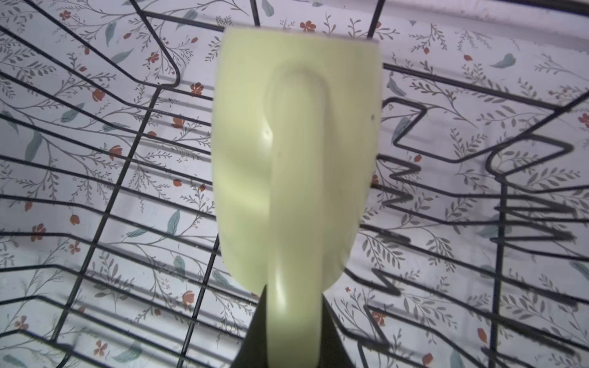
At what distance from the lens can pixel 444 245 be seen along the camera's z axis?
0.622ft

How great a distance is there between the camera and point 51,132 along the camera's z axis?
0.234 metres

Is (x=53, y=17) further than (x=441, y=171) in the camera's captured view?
Yes

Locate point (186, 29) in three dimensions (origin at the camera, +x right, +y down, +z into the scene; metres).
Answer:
(-0.130, -0.173, 0.253)

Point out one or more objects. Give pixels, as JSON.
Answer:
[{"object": "lime mug", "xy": [296, 143]}]

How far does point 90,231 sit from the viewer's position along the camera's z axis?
21.0 centimetres

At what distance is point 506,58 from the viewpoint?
0.734 feet

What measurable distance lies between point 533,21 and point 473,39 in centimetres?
7.4

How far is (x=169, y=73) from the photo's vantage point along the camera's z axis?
0.792 feet

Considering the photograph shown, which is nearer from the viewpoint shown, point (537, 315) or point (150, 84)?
point (537, 315)

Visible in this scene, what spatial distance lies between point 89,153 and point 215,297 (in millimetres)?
203

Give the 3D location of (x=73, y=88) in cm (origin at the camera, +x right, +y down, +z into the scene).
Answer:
(-26.1, -10.2, 24.5)

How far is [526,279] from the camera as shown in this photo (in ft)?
0.593

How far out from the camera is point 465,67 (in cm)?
22.4

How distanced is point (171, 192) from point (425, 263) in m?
0.255

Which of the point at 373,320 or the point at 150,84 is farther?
the point at 150,84

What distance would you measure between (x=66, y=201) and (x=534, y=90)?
1.657ft

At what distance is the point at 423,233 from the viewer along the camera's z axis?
0.193 m
